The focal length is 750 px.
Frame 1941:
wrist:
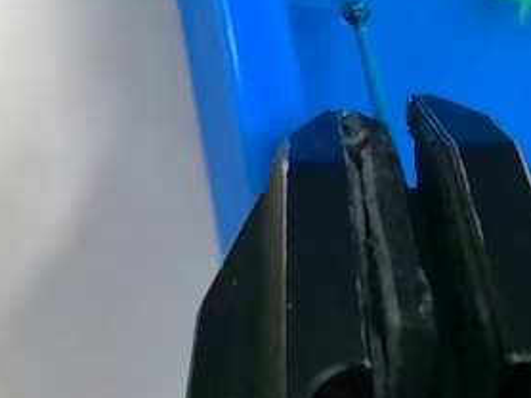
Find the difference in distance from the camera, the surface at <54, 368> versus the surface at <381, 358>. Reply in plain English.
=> The surface at <54, 368> is farther by 9 centimetres.
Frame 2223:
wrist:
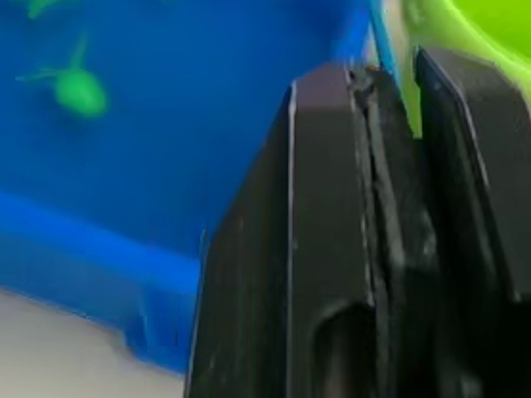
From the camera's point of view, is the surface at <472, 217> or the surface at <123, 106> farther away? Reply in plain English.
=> The surface at <123, 106> is farther.
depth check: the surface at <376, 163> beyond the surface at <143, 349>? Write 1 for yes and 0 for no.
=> 0
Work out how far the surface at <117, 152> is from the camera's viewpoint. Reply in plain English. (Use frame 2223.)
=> It's roughly 29 centimetres from the lens.
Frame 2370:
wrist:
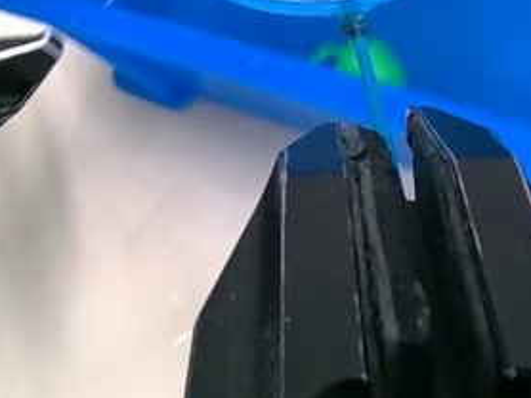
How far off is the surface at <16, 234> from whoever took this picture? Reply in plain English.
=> Maybe 30 centimetres.
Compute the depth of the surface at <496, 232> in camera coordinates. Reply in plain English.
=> Its depth is about 7 centimetres.
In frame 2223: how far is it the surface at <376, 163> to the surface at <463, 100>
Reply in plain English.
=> Around 1 centimetre, point to point.
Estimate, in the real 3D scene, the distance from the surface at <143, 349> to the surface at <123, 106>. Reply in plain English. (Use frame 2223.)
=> Roughly 10 centimetres.
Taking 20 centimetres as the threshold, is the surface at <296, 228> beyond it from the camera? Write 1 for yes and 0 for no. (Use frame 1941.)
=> 0
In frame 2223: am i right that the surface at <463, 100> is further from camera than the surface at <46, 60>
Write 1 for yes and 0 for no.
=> 0
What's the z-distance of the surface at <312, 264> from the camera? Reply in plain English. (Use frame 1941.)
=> 6 centimetres from the camera.
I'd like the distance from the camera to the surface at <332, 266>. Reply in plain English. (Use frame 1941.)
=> Roughly 6 centimetres.
